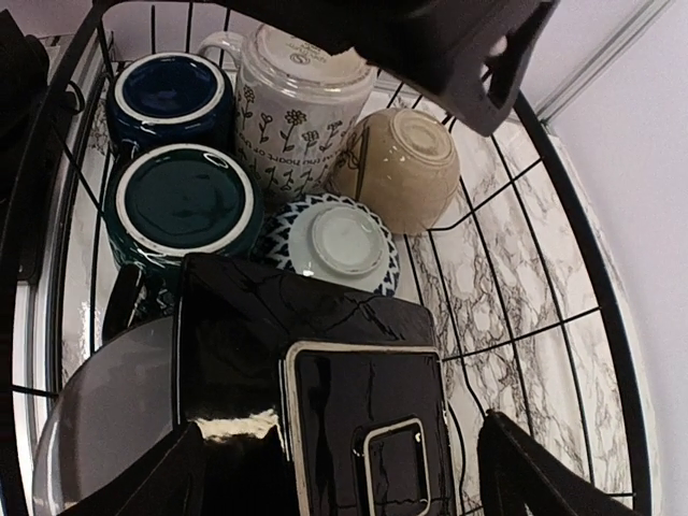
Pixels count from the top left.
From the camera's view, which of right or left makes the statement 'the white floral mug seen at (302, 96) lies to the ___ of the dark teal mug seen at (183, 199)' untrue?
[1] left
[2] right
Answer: 1
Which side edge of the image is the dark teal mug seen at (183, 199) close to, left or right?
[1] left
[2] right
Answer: 1
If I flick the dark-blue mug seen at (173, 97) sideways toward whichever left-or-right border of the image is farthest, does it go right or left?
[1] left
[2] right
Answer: 2
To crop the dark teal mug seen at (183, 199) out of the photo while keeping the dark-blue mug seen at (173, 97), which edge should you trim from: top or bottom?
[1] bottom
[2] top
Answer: 1
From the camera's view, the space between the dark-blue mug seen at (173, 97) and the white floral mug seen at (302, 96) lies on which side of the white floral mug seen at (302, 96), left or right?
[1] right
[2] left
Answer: 2
